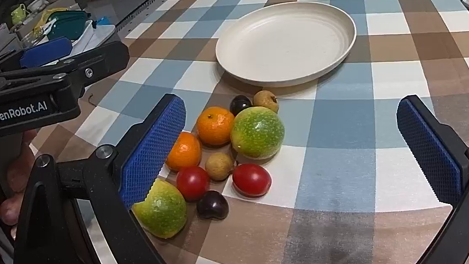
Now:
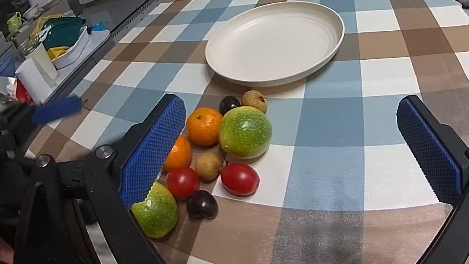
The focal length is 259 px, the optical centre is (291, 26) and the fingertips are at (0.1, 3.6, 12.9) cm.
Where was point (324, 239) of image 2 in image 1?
[335, 241]
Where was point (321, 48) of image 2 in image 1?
[332, 49]
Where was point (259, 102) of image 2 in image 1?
[271, 103]
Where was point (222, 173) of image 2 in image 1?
[234, 173]
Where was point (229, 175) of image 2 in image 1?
[241, 175]
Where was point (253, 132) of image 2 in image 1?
[266, 132]
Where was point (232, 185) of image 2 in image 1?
[243, 185]
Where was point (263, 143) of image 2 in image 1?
[276, 144]
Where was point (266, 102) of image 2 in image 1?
[278, 103]
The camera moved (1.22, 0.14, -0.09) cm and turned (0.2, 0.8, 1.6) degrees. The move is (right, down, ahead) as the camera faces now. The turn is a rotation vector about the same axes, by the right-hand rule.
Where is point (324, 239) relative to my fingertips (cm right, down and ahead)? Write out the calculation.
Same point in image 1: (335, 241)
Lens distortion: too large to triangulate
Estimated depth ≈ 15.6 cm
Right of the camera ≈ 2.7 cm
Down from the camera ≈ 17.4 cm
Offset = (right, down, depth) - fingertips = (2.7, 17.4, 15.6) - (0.1, 3.6, 12.9) = (2.6, 13.8, 2.7) cm
Would closing now pinch that exact spot? no
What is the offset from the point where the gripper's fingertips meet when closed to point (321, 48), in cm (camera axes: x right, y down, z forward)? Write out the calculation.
Same point in image 1: (332, 49)
Lens distortion: small
With the camera's turn undone = (332, 49) rotated by (-0.2, -0.8, -1.6) degrees = (329, 49)
Parallax in x = 329 - 321 = 8 px, too small to triangulate
Estimated depth ≈ 38.3 cm
Right of the camera = (x - centre x) · depth / focal length = (321 - 291) · 38.3 / 259 = 4.4 cm
Down from the camera = (y - centre y) · depth / focal length = (48 - 26) · 38.3 / 259 = 3.3 cm
Offset = (right, down, depth) - fingertips = (4.4, 3.3, 38.3) - (0.1, 3.6, 12.9) = (4.3, -0.3, 25.4) cm
Would closing now pinch that exact spot? no
